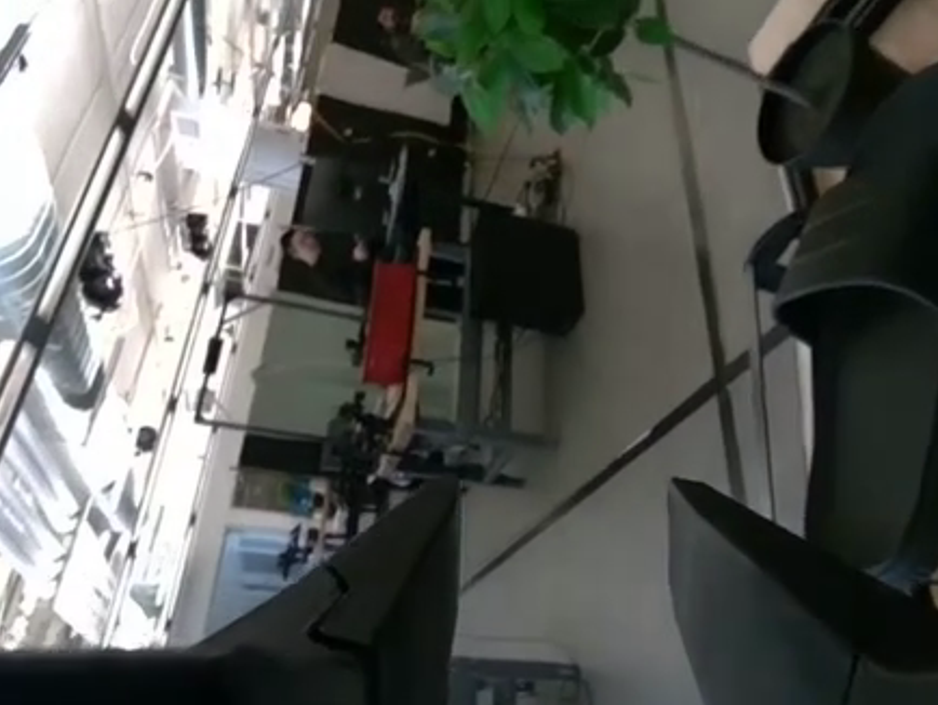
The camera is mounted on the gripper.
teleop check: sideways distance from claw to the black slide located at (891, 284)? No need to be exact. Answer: right: 6 inches
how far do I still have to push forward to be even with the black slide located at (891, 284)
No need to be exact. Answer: 9 inches
